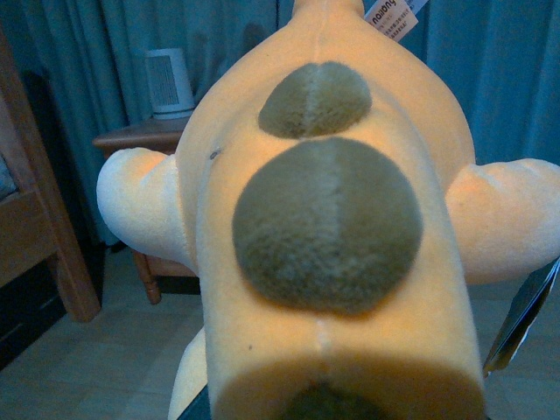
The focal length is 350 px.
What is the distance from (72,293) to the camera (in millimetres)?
955

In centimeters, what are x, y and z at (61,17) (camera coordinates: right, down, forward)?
(-65.3, -59.0, 103.2)

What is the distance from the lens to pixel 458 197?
3.97 inches

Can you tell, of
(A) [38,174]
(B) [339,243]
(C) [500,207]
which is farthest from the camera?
(A) [38,174]

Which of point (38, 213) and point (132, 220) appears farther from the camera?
point (38, 213)

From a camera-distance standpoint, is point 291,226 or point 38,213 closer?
point 291,226

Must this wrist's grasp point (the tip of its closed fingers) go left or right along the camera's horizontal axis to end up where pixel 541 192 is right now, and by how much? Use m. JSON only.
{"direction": "right", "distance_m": 0.070}

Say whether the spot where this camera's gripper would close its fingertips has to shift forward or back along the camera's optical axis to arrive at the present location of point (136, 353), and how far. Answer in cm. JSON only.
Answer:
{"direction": "forward", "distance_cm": 76.2}

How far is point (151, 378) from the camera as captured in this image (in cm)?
78.3

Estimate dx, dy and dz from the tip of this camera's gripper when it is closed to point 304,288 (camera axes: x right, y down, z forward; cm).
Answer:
(-0.4, -1.2, -5.0)

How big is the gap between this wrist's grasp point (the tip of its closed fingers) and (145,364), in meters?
0.86

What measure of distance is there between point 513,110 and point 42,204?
4.054ft

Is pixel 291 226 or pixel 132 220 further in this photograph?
pixel 132 220

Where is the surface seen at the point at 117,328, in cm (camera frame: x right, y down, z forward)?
(-44.9, 31.6, 95.6)

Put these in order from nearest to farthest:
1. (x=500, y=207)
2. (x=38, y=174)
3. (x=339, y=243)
(x=339, y=243) < (x=500, y=207) < (x=38, y=174)

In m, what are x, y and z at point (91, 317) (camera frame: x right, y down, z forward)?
(-0.550, 0.301, 1.008)

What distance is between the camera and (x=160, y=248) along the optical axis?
115 millimetres

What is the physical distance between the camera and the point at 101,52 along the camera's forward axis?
1031 mm

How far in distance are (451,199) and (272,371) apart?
76 millimetres

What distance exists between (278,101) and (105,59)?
1.20 metres

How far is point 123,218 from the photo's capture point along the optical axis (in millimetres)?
117

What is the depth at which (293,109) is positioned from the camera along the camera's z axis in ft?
0.20

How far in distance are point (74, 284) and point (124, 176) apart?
986 millimetres

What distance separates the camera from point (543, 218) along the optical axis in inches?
3.95

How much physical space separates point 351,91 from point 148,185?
7.9cm

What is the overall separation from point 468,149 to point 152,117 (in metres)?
1.02

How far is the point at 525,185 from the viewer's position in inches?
4.08
